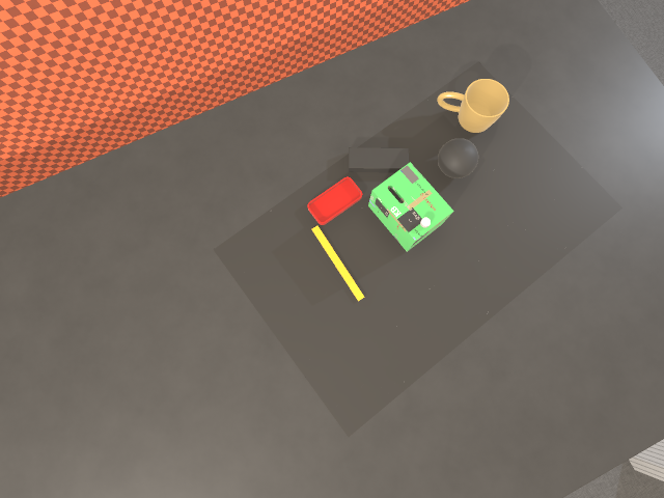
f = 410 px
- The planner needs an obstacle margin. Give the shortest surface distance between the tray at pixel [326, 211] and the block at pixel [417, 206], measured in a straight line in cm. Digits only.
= 1.7
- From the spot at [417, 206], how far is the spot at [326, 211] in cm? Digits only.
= 16.0
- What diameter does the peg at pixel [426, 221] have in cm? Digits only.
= 1.4
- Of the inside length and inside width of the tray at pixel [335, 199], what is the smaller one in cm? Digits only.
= 4.1
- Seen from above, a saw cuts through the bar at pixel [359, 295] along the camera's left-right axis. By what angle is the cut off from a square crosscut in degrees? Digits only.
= 33
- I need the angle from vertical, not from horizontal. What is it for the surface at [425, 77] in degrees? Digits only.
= 90
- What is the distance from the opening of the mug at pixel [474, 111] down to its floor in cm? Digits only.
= 5.9
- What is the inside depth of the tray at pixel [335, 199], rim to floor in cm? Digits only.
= 0.8
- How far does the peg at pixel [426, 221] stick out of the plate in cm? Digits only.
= 0.8
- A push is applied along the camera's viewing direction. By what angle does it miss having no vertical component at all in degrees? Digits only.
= 76
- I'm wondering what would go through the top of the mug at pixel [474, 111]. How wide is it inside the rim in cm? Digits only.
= 6.9
